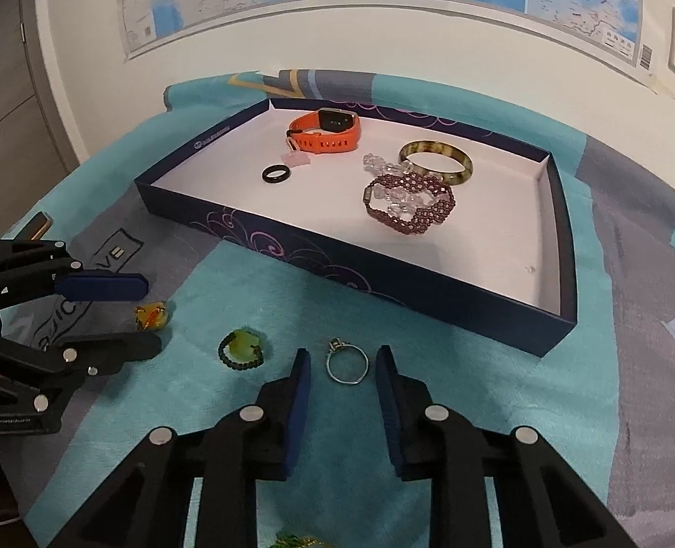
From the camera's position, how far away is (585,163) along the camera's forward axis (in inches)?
9.02

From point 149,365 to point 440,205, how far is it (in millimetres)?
187

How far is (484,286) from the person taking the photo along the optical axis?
0.150 meters

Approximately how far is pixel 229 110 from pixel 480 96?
0.353 metres

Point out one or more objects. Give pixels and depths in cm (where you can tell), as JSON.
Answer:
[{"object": "black ring", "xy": [274, 174]}, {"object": "dark band", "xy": [241, 348]}, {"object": "dark blue box lid", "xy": [291, 244], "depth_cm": 15.0}, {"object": "orange watch", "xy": [327, 133]}, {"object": "silver ring", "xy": [348, 362]}, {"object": "amber bangle", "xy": [436, 161]}]

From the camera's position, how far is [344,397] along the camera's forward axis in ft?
0.384

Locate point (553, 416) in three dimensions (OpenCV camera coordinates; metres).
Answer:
(0.098, 0.064, 0.099)

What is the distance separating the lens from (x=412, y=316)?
14.0 cm

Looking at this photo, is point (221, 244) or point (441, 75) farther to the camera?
point (441, 75)

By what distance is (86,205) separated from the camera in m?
0.245

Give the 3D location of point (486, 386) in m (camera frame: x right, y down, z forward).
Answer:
(0.065, 0.049, 0.114)

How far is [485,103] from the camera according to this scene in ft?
0.857

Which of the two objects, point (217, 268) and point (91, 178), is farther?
point (91, 178)

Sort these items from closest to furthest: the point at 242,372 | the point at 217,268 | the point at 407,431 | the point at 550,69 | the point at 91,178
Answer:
the point at 407,431, the point at 242,372, the point at 217,268, the point at 550,69, the point at 91,178

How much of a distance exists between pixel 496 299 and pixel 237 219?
13.5cm

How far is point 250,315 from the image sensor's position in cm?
14.6

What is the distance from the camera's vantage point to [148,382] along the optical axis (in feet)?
0.399

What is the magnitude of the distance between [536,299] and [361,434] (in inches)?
4.65
